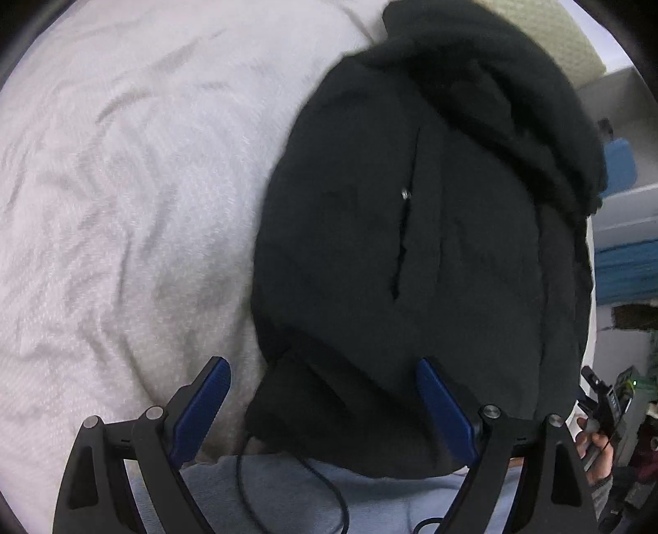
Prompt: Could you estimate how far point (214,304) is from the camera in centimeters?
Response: 16.4cm

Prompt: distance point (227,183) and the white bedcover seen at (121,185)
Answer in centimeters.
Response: 9.9cm

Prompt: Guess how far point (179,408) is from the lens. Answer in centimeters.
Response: 6.7cm

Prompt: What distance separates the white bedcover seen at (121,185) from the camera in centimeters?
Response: 15.3cm

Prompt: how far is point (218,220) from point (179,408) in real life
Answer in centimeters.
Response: 14.1cm

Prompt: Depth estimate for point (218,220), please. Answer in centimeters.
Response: 17.7cm

